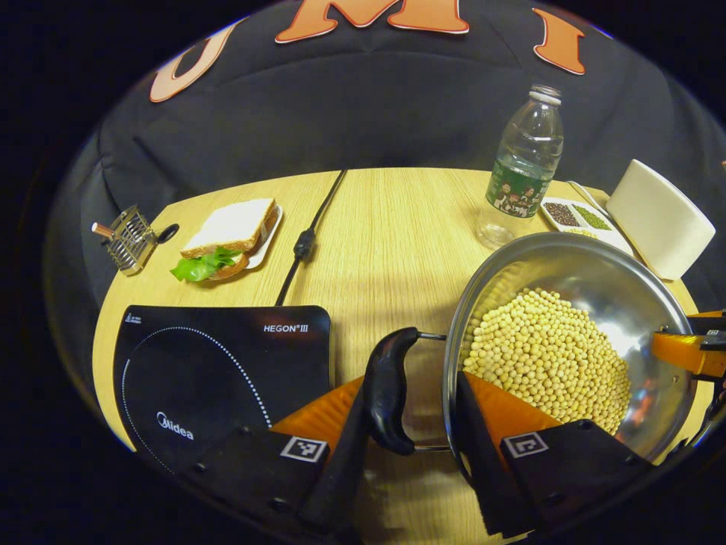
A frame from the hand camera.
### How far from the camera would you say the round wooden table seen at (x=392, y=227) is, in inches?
It's 11.4 in away.

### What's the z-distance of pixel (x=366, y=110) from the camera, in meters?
Maybe 0.351 m.

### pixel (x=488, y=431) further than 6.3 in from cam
Nope.

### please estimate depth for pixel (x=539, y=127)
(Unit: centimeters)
The camera is 12.9 cm from pixel (x=539, y=127).

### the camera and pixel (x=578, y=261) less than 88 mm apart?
Nope.

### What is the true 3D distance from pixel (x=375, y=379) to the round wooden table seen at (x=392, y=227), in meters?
My estimate is 0.219 m.

